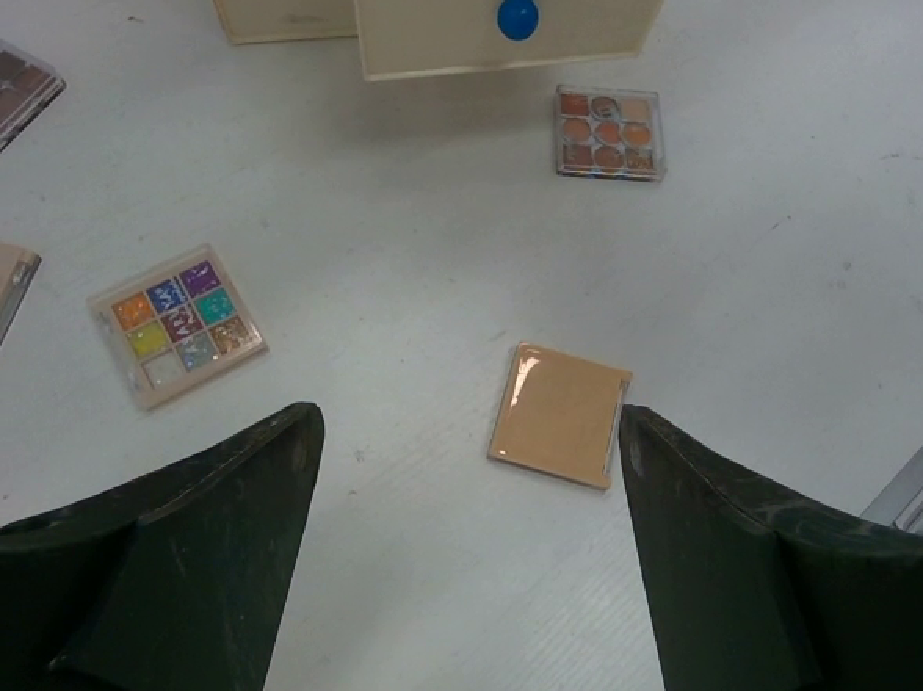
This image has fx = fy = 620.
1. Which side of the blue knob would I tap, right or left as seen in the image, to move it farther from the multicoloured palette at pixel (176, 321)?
left
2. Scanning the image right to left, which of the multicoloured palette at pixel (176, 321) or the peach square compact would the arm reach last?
the multicoloured palette
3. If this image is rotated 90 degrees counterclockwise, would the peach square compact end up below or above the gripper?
above
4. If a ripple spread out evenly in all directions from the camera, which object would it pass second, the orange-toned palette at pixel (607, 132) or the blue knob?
the orange-toned palette
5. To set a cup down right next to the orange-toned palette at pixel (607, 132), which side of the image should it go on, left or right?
right
